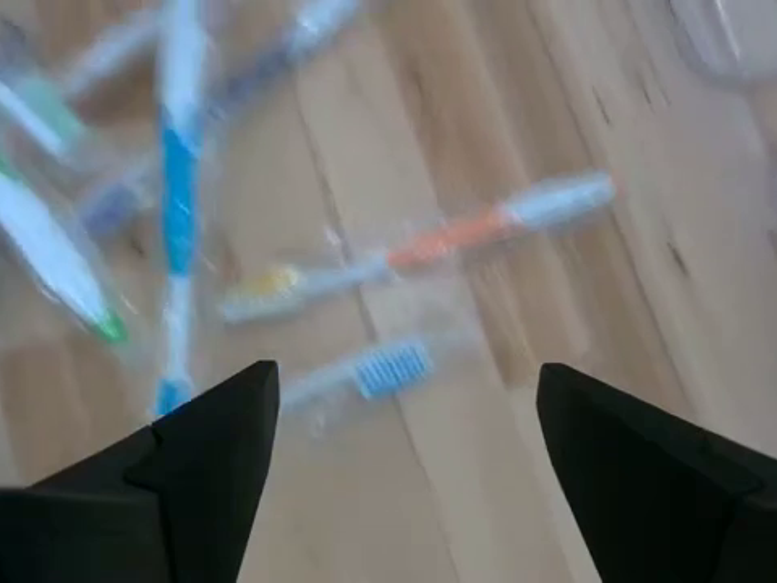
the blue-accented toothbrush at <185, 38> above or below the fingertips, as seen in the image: Above
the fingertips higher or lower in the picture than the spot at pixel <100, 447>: Higher
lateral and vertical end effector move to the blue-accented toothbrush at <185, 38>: Left by 7.5 centimetres / up by 7.6 centimetres
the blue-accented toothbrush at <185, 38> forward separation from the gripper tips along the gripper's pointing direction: 11.6 centimetres
